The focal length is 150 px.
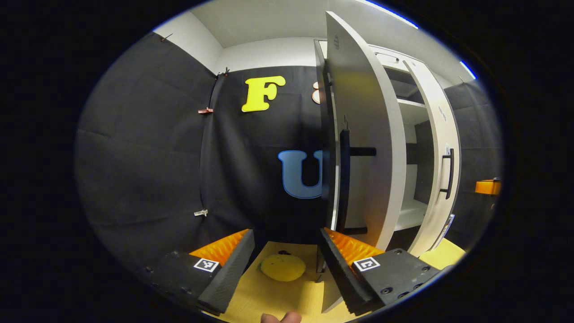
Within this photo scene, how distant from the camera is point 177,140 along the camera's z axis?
0.576 metres

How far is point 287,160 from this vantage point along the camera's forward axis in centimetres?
84.5

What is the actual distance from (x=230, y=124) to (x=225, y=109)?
135mm

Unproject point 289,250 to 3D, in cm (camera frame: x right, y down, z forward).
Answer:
(2.2, 58.6, 71.1)

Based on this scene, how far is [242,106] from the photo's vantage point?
83.4cm

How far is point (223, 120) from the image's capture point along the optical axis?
0.821 meters

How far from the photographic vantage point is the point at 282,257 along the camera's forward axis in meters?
0.547

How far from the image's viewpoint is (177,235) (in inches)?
19.10

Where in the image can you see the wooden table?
[269, 296]

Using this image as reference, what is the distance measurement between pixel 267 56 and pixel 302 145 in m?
0.915

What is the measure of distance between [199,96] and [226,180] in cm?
64.5

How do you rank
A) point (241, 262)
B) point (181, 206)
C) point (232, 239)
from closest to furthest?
point (241, 262)
point (232, 239)
point (181, 206)

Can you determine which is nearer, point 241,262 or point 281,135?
point 241,262

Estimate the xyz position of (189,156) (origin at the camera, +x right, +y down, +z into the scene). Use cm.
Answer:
(-54.2, -4.8, 66.8)

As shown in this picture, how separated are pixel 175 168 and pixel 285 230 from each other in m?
0.777

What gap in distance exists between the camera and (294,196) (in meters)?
0.850

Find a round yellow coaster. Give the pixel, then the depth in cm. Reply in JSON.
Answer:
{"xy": [282, 267], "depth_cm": 48.3}

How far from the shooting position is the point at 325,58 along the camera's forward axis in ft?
1.091

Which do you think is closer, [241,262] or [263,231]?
[241,262]
